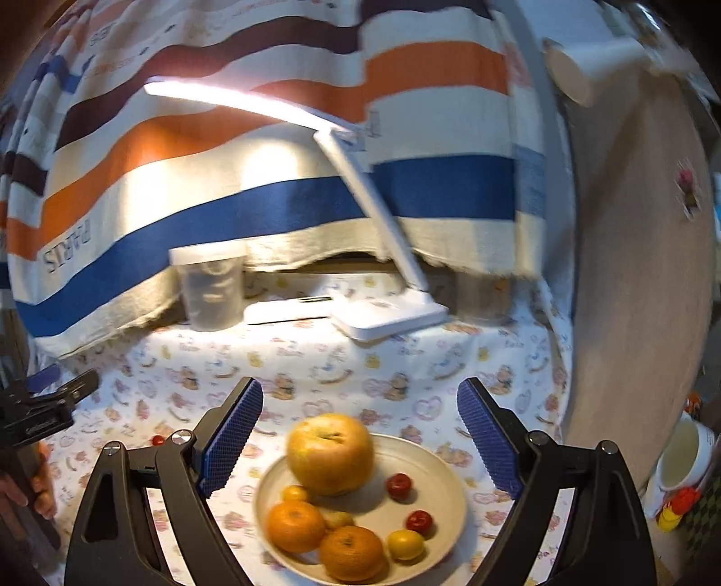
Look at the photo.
(1) What's the length of the vector from point (x=148, y=265) to point (x=267, y=458) (centimetres)?
Solution: 28 cm
(2) Which has the larger depth value, point (x=291, y=315) or point (x=408, y=460)?
Solution: Point (x=291, y=315)
(3) Give me the range from the camera to point (x=495, y=177). Measure in centimetres.
Solution: 22 cm
(4) Point (x=148, y=265) is how far from the camera (centimetres)?
Solution: 27 cm
(5) I want to know how far point (x=444, y=209) is from the camera. Measure in centimetres.
Solution: 25 cm
